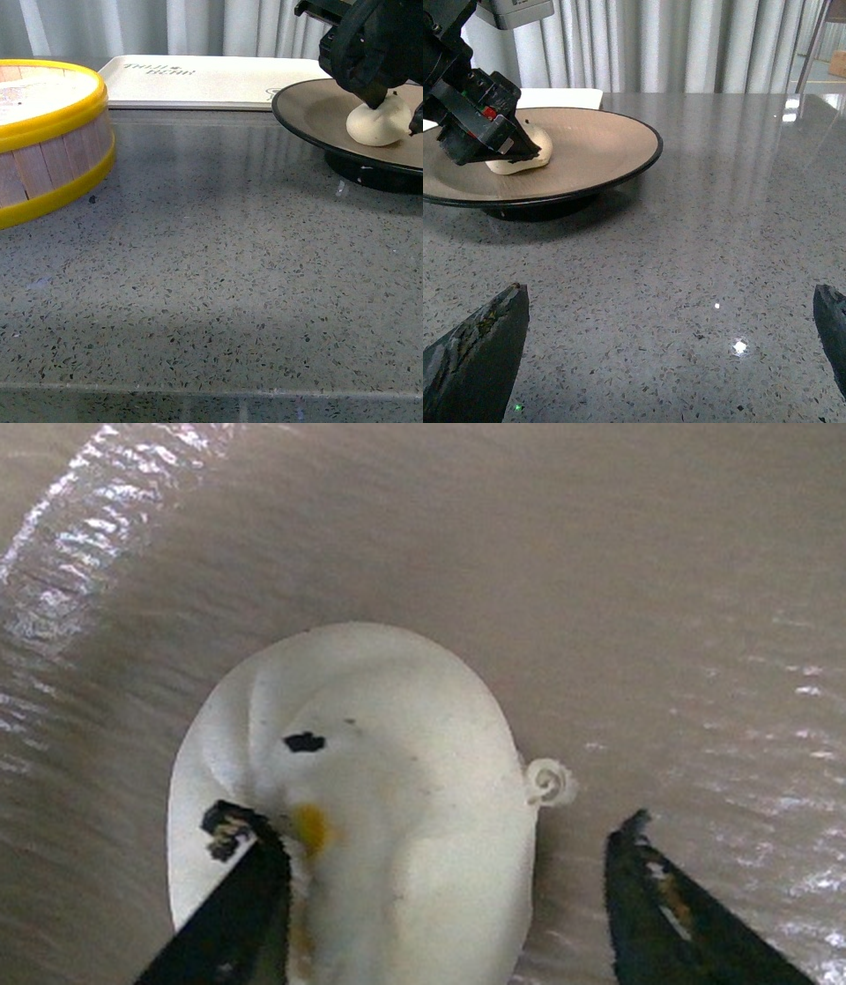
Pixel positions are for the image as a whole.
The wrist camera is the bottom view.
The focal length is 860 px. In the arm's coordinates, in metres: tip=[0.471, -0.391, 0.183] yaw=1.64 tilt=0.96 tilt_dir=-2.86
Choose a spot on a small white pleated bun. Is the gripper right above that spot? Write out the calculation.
Small white pleated bun: pixel (383, 777)
Spot straight below the gripper: (433, 859)
Error right in the picture ≈ -0.003 m
Error up in the picture ≈ 0.007 m
Picture right, in the arm's axes = (cos(yaw), sin(yaw)) = (cos(1.64), sin(1.64)) = (-0.069, 0.998)
Picture up, in the arm's axes = (-sin(yaw), cos(yaw)) = (-0.998, -0.069)
Move = error right * picture right + error up * picture up = -0.003 * (-0.069, 0.998) + 0.007 * (-0.998, -0.069) = (-0.007, -0.003) m
New position = tip + move = (0.471, -0.391) + (-0.007, -0.003) = (0.464, -0.394) m
Length of the move = sqrt((-0.007)^2 + (-0.003)^2) = 0.008 m
Lined up (within 0.02 m)? 0.008 < 0.02, so yes
